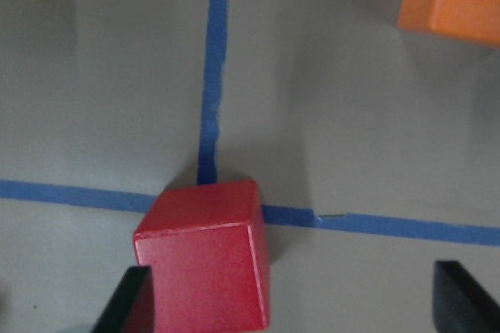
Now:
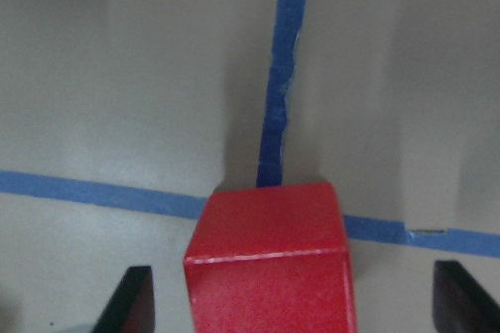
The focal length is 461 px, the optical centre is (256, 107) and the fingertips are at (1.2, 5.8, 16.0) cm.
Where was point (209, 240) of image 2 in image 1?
[153, 221]
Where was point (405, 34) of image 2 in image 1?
[302, 64]
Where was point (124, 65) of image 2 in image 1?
[90, 93]
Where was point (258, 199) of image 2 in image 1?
[196, 193]
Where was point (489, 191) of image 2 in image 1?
[375, 182]
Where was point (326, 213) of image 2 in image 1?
[243, 197]
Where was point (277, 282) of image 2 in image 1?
[202, 250]
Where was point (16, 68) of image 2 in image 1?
[5, 97]
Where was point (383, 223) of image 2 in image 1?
[296, 211]
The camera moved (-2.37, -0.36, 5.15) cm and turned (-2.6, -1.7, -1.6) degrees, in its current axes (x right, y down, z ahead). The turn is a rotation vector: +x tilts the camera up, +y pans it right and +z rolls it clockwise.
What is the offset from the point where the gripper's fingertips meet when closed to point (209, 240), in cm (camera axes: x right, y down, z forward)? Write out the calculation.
In image 1: (153, 221)
Lens distortion: small
With the camera's turn undone = (153, 221) rotated by (2.6, 1.7, 1.6) degrees = (165, 196)
Parallax in x = 165 − 209 = -44 px
Pixels from centre = 165 − 256 = -91 px
Depth = (focal length × move right − pixels from centre × move ahead) ÷ parallax = (461 × (-2.37) − (-91) × 5.15) ÷ (-44) = (-1092.57 − (-468.65)) ÷ (-44) = -623.92 ÷ (-44) = 14.2 cm
Right of the camera = (x − centre x) × depth ÷ focal length = (209 − 256) × 14.2 ÷ 461 = -1.4 cm
Down from the camera = (y − centre y) × depth ÷ focal length = (240 − 107) × 14.2 ÷ 461 = 4.1 cm
Offset = (right, down, depth) − fingertips = (-1.4, 4.1, 14.2) − (1.2, 5.8, 16.0) = (-2.6, -1.7, -1.8) cm
Between the fingers? no
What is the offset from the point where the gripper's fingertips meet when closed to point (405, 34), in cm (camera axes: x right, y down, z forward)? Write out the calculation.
In image 1: (302, 64)
Lens distortion: small
With the camera's turn undone = (302, 64) rotated by (2.6, 1.7, 1.6) degrees = (318, 44)
Parallax in x = 318 − 405 = -87 px
Pixels from centre = 318 − 256 = 62 px
Depth = (focal length × move right − pixels from centre × move ahead) ÷ parallax = (461 × (-2.37) − 62 × 5.15) ÷ (-87) = (-1092.57 − 319.3) ÷ (-87) = -1411.87 ÷ (-87) = 16.2 cm
Right of the camera = (x − centre x) × depth ÷ focal length = (405 − 256) × 16.2 ÷ 461 = 5.2 cm
Down from the camera = (y − centre y) × depth ÷ focal length = (34 − 107) × 16.2 ÷ 461 = -2.6 cm
Offset = (right, down, depth) − fingertips = (5.2, -2.6, 16.2) − (1.2, 5.8, 16.0) = (4.0, -8.4, 0.2) cm
Between the fingers? no
